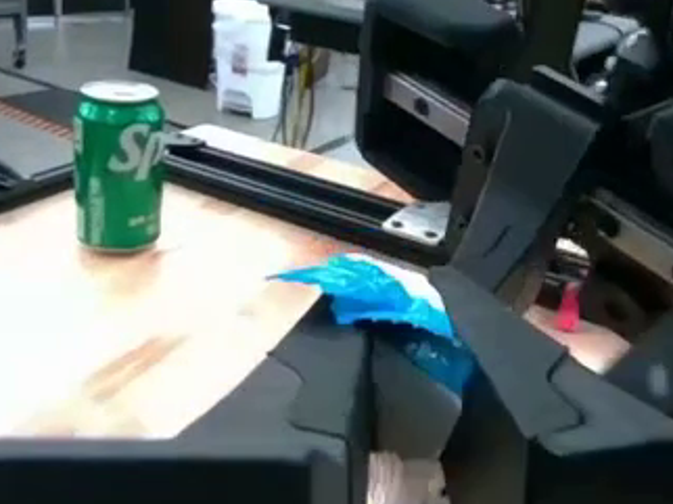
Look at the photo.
### Estimate the actual length of the green can at (122,118). Use a full sentence.
The longest measurement of the green can at (122,118) is around 12.6 centimetres.

### To pick up the green can at (122,118), how wide is it across? Use a full sentence.
The estimated width of the green can at (122,118) is 6.1 centimetres.

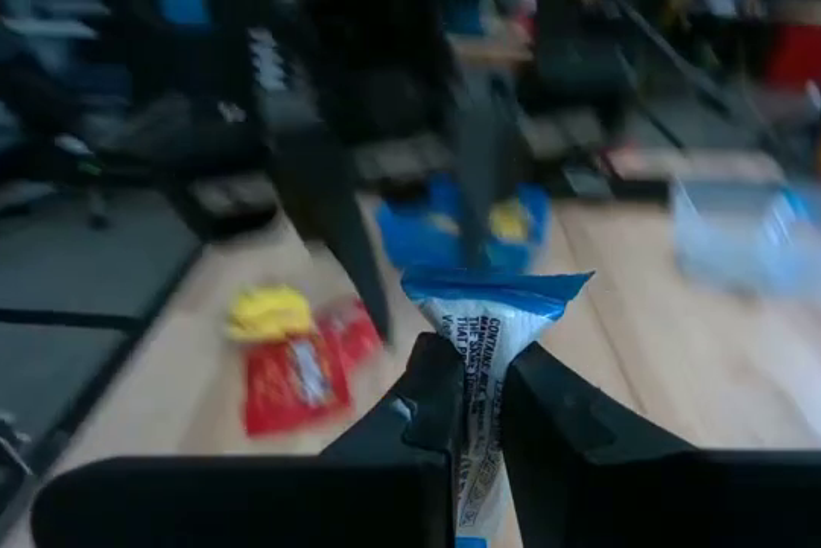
### To pick up the red packet at (298,393), how wide is it across? Use a full sentence.
The estimated width of the red packet at (298,393) is 6.8 centimetres.

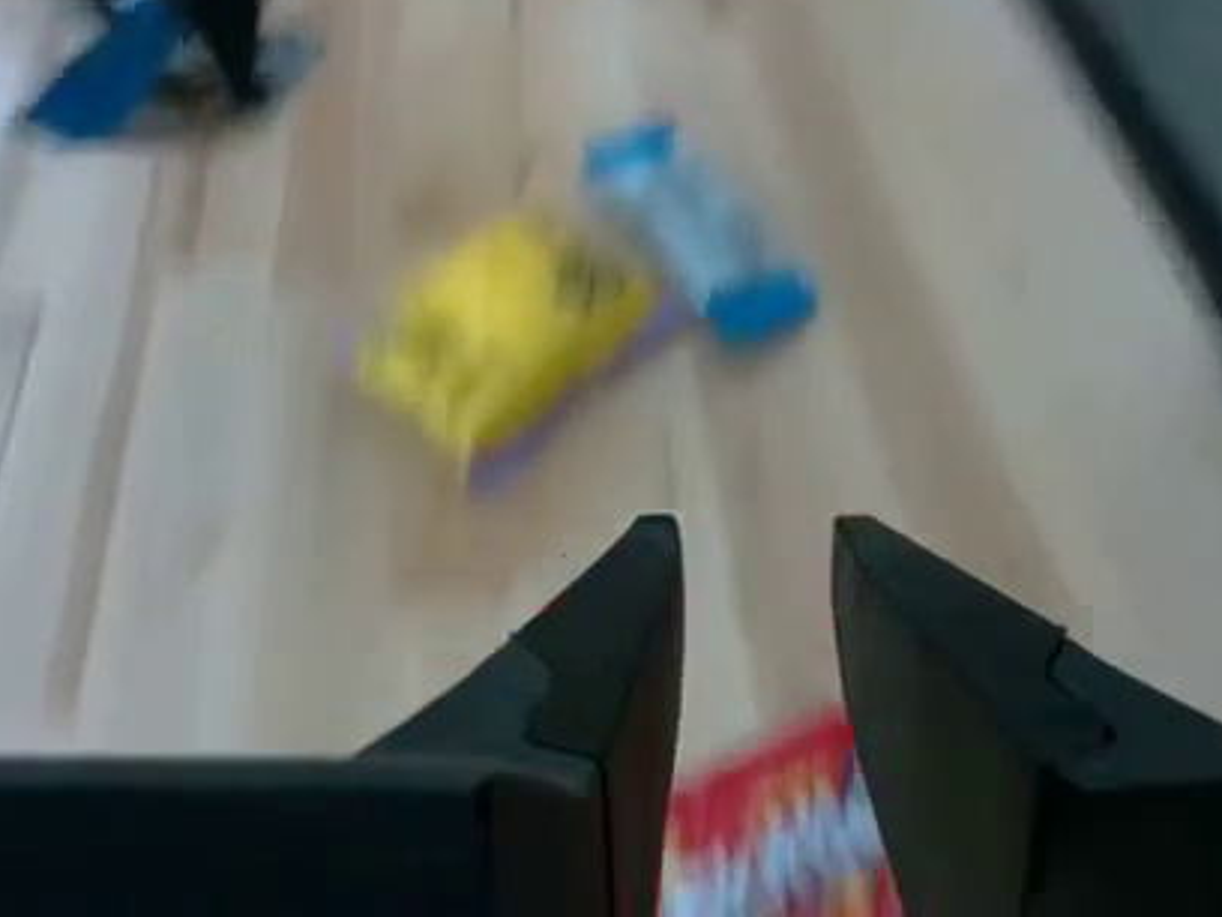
### To pick up the yellow packet at (519,313), how wide is it across? Use a full sentence.
The estimated width of the yellow packet at (519,313) is 7.2 centimetres.

